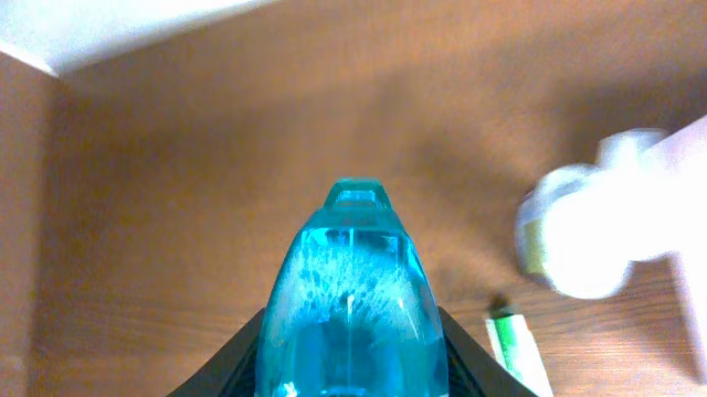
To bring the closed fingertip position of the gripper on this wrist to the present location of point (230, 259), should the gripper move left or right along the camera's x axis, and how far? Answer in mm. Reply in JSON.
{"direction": "left", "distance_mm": 138}

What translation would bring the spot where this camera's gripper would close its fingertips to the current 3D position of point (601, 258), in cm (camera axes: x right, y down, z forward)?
(13.4, -0.2, 9.7)

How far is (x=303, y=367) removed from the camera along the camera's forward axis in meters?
0.065

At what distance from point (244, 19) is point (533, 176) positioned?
0.381 meters

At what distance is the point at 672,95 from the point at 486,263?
0.679ft

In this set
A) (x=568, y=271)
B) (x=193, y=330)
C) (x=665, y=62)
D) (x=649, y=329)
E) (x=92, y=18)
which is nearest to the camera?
(x=568, y=271)

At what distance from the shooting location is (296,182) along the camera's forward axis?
387mm

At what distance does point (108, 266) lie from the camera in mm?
448

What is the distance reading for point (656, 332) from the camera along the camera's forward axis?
276 mm

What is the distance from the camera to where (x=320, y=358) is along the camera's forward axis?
0.212ft

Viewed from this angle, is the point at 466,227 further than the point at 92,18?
No

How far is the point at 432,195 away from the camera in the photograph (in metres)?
0.343

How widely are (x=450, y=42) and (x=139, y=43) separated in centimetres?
42.0

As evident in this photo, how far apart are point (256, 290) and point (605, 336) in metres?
0.322

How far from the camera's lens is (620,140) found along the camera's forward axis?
30.2 cm

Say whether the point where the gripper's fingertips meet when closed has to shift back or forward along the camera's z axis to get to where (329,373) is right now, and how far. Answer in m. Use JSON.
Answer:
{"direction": "back", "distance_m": 0.031}

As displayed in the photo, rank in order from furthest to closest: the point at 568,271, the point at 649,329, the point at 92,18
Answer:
the point at 92,18
the point at 649,329
the point at 568,271

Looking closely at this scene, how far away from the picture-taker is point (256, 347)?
7.2 centimetres

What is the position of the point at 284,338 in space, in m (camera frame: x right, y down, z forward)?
(-0.014, 0.026, 0.068)

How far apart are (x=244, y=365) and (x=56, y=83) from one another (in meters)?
0.665

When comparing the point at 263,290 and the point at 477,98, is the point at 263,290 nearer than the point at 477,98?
No

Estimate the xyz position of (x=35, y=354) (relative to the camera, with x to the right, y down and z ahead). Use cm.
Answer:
(-41.5, 20.1, 46.1)

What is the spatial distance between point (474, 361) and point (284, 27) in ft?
1.448

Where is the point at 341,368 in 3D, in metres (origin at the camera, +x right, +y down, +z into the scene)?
(-0.002, 0.030, 0.064)

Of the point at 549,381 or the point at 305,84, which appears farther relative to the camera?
the point at 305,84

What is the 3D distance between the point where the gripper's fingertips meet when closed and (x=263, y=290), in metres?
0.307

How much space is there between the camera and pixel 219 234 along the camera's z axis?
16.01 inches
